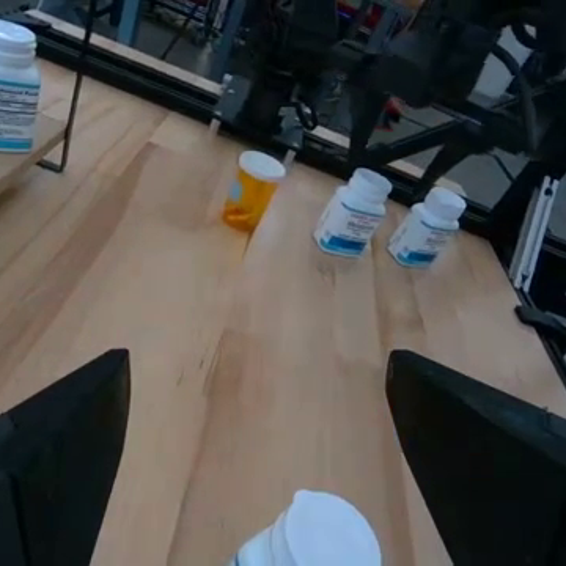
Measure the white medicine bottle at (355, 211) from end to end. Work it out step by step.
Physical size ≈ 9.1 cm
Edges: (331, 252), (378, 173)
Size in the image = √((378 - 331)² + (252 - 173)²) = 92 px
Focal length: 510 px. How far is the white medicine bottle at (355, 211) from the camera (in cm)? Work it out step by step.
Depth = focal length · physical size / size in the image = 510 · 9.1 / 92 = 50.4 cm
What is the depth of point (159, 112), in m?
0.66
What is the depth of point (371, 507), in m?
0.31
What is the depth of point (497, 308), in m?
0.57
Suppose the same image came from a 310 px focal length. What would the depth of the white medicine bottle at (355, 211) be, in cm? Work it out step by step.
Depth = focal length · physical size / size in the image = 310 · 9.1 / 92 = 30.7 cm
